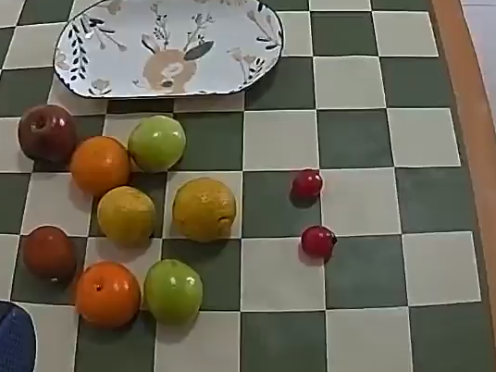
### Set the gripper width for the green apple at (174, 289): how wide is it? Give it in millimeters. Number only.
55

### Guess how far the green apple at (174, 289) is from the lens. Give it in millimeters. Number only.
496

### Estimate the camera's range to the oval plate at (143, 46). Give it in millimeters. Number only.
688

